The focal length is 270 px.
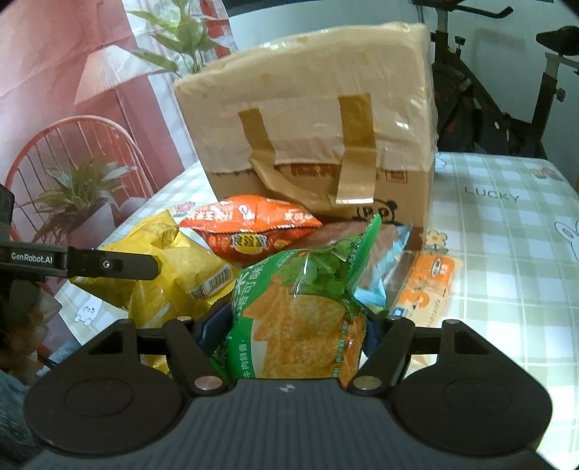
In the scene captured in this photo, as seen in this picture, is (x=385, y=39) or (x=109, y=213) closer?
(x=385, y=39)

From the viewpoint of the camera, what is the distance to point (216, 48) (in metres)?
0.70

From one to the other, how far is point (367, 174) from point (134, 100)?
2.134ft

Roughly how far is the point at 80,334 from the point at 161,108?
60.3 cm

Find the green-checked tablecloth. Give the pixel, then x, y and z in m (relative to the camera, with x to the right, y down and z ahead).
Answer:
(507, 253), at (0.242, 0.016, 0.225)

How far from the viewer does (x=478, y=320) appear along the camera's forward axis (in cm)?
18.7

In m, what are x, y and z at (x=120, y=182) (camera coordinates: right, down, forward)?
(-0.421, -0.144, 0.577)

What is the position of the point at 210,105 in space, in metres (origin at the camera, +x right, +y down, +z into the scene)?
(-0.085, -0.149, 0.265)

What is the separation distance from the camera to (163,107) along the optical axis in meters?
0.63

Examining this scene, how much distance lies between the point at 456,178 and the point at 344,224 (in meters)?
0.23

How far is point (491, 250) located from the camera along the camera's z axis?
0.24m

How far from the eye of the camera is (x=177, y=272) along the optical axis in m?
0.20

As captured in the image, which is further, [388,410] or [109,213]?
[109,213]

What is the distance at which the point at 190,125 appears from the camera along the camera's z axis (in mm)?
305

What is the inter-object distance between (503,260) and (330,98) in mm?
242

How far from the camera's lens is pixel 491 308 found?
190mm

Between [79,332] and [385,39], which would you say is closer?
[385,39]

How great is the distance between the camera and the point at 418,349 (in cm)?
8.1
